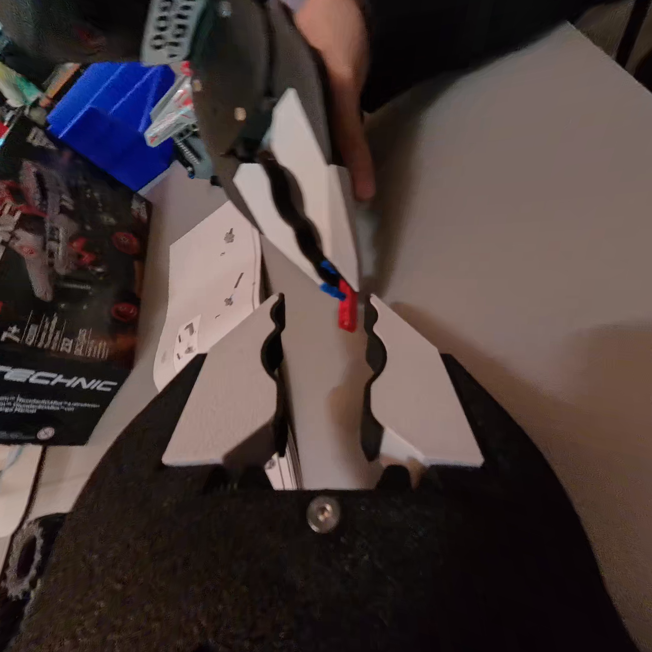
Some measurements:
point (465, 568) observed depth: 4.4 centimeters
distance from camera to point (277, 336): 10.3 centimeters
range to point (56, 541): 22.5 centimeters
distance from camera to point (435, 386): 8.2 centimeters
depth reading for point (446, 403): 7.6 centimeters
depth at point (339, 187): 13.8 centimeters
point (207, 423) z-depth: 7.1 centimeters
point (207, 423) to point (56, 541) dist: 28.9 centimeters
